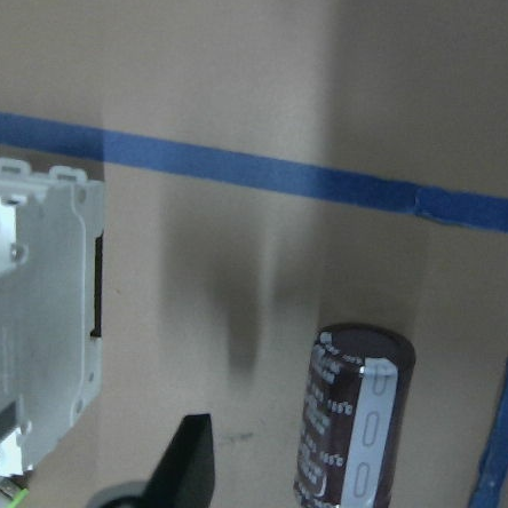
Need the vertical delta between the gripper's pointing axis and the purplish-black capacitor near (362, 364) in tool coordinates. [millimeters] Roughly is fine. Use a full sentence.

For the arm to point straight at the purplish-black capacitor, its up/down shift in the gripper's own frame is 25 mm up.

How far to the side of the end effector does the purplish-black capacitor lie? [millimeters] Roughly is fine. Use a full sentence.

The sideways correction needed to align the end effector with the purplish-black capacitor is 3 mm to the left.

